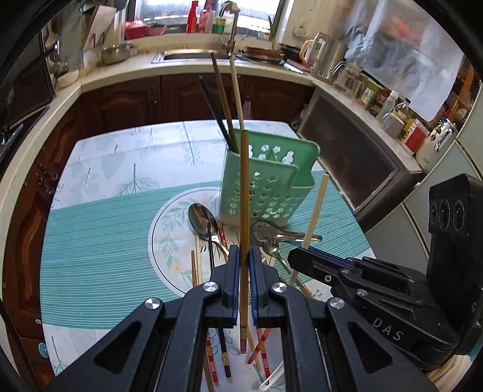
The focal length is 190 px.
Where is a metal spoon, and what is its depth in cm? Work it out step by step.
Location: (200, 215)
Edge pixels: (200, 237), (217, 225)
Size in pixels = √((217 - 200)² + (237 - 225)²) = 21 px
Real size ≈ 3.6 cm
Depth = focal length × real size / size in pixels = 190 × 3.6 / 21 = 32.6 cm
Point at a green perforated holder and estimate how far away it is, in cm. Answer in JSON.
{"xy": [269, 177], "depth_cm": 23.6}
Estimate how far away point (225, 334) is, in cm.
21.8
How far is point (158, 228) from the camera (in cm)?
29.3
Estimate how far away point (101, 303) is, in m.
0.20
